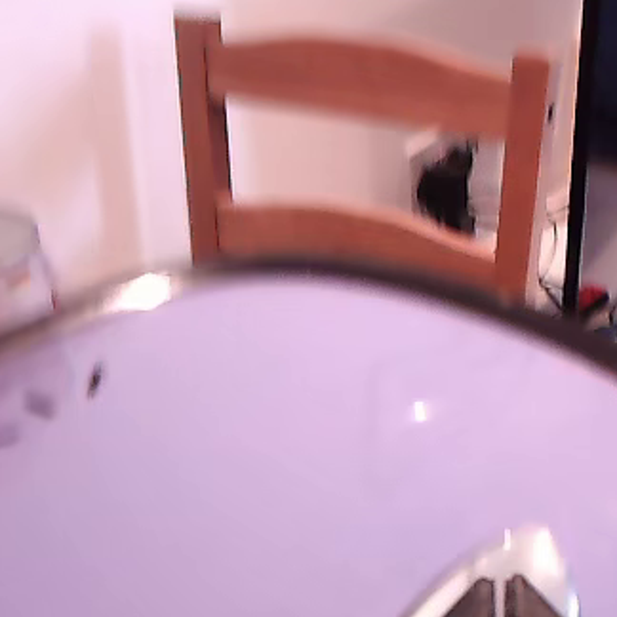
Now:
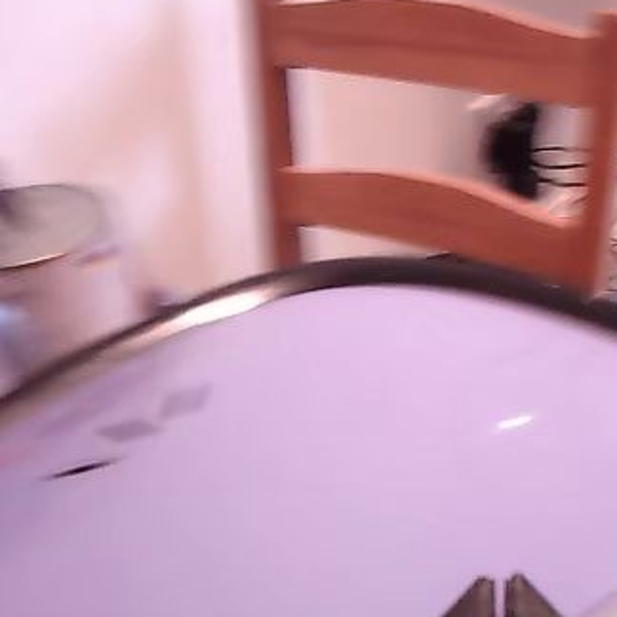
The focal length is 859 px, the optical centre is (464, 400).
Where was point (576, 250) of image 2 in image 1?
[502, 278]
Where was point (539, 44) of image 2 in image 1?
[467, 85]
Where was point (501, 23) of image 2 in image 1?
[431, 65]
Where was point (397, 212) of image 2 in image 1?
[331, 244]
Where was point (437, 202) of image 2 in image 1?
[370, 235]
